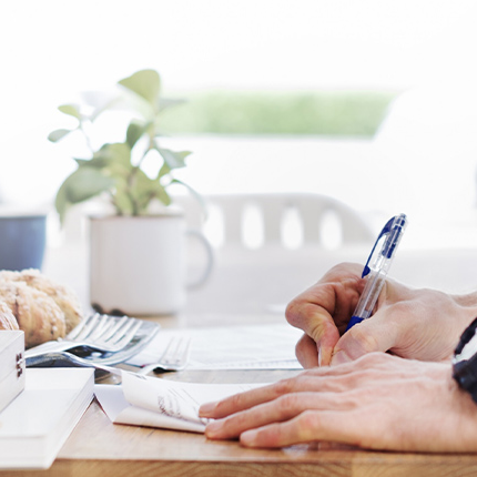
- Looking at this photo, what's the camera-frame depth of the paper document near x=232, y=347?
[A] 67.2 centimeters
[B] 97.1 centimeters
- [B]
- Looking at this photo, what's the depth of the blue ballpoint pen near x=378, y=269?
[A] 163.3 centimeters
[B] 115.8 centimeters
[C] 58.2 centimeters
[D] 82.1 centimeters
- [D]
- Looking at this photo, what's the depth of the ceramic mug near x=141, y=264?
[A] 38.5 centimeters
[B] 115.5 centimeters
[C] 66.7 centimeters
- [B]
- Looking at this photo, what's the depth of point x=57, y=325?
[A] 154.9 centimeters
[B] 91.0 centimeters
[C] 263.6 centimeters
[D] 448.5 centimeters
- [B]
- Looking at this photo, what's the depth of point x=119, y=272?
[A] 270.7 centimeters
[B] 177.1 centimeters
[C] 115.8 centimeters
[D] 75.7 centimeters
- [C]
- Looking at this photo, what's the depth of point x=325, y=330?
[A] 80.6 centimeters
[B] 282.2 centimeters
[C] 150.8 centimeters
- [A]
